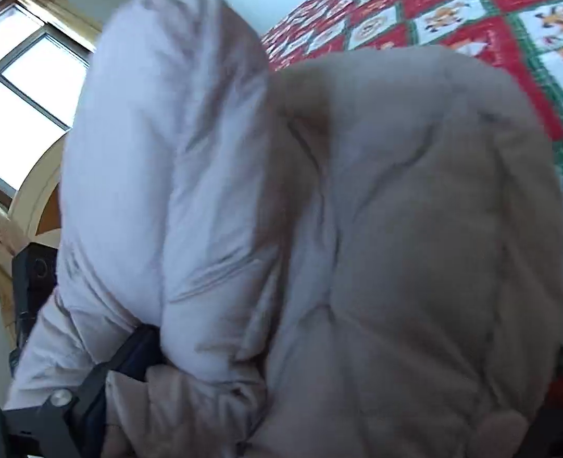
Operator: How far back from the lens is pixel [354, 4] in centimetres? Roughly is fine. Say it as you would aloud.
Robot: forty centimetres
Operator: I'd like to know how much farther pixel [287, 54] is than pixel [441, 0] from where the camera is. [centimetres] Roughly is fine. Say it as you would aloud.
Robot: twenty-seven centimetres
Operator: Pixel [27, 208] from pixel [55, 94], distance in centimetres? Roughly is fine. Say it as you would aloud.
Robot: seventy-five centimetres
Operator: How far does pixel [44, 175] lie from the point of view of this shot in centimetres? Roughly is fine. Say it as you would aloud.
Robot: one hundred eighteen centimetres
